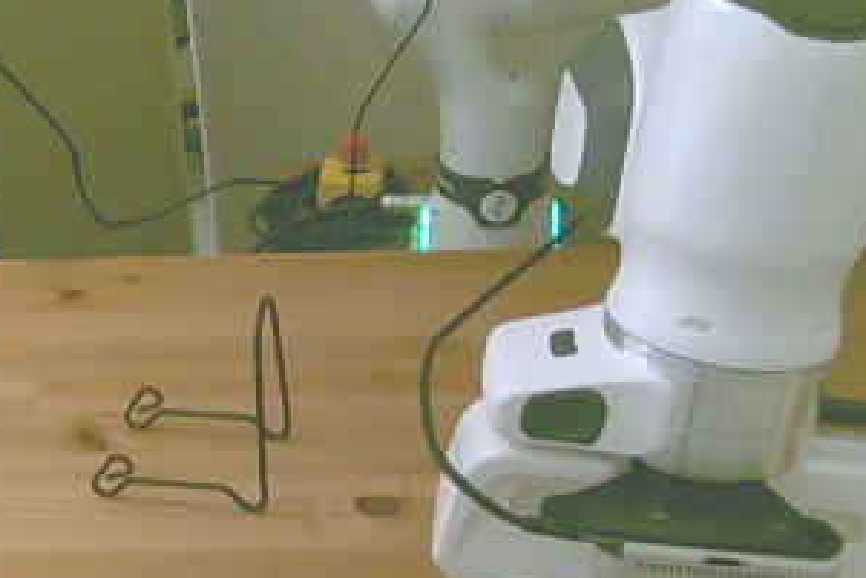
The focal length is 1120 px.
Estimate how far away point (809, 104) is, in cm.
35.2
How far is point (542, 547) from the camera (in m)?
0.463
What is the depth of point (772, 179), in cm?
36.2
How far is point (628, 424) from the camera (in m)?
0.413
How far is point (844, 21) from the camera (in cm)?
35.1
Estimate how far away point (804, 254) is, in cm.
37.2
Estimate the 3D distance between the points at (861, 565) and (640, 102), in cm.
20.8
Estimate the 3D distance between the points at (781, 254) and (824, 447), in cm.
11.0
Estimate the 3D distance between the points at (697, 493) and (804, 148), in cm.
14.0
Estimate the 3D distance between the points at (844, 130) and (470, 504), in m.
0.197
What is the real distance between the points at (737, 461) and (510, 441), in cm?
8.3
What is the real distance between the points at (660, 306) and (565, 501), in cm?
9.8
